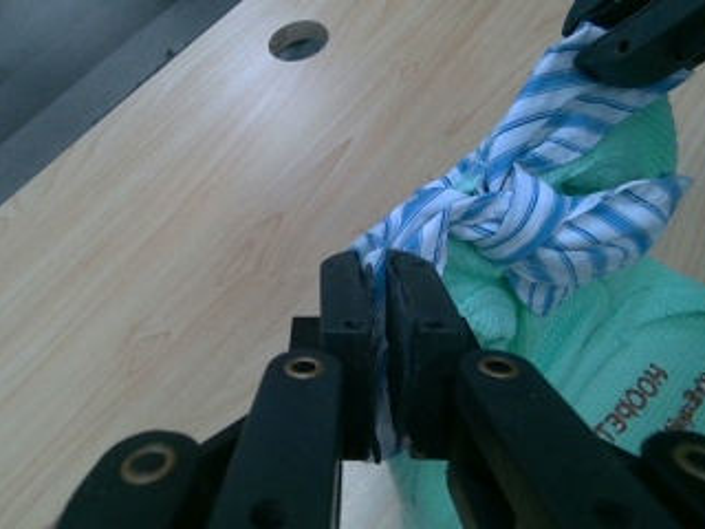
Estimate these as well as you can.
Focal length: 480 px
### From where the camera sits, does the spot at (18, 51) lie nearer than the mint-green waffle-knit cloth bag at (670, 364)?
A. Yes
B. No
B

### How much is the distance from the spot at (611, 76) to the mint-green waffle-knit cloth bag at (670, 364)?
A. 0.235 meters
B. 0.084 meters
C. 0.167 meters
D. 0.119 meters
C

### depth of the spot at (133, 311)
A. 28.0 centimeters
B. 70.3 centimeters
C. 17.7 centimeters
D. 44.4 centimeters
A

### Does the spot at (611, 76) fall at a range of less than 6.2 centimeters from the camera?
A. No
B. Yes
A

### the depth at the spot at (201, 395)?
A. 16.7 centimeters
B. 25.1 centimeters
B

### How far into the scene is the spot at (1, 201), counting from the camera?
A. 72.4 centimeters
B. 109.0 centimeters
B

